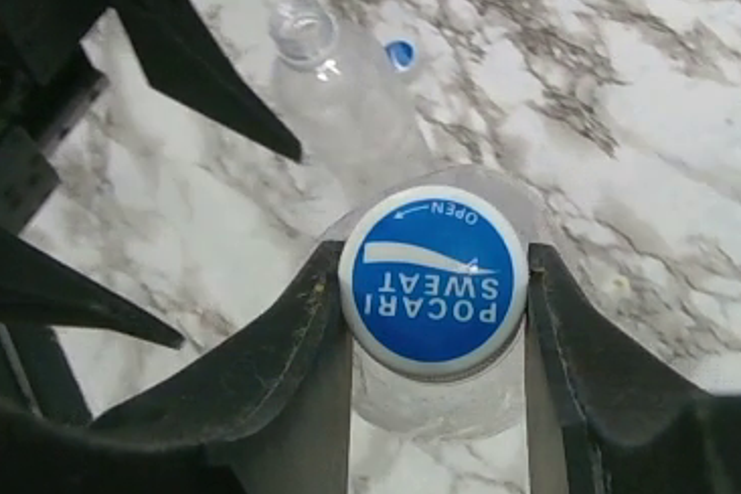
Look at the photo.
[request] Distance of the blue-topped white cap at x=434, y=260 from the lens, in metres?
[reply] 0.120m
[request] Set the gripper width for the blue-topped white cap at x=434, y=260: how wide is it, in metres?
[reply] 0.028m
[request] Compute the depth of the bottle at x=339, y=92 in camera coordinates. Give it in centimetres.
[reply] 39.3cm
